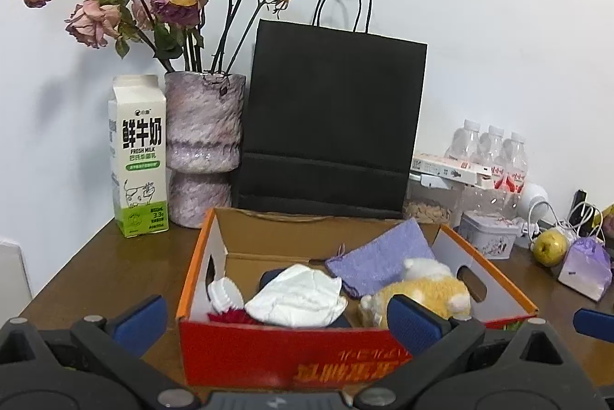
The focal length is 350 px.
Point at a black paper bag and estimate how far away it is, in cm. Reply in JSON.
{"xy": [330, 126], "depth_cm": 48.2}
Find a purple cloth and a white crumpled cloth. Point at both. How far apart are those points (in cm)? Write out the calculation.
Purple cloth: pixel (380, 260), depth: about 43.8 cm
White crumpled cloth: pixel (297, 297), depth: about 29.8 cm
Gap across the image: about 11.9 cm
Depth gap = 43.8 - 29.8 = 14.0 cm
Straight-line distance = sqrt(gap across the image^2 + depth gap^2) = sqrt(11.9^2 + 14.0^2) = 18.4 cm
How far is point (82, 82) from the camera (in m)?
0.55
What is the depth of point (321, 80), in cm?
46.2
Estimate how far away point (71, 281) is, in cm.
35.4
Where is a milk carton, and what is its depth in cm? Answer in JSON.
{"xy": [139, 156], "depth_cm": 44.8}
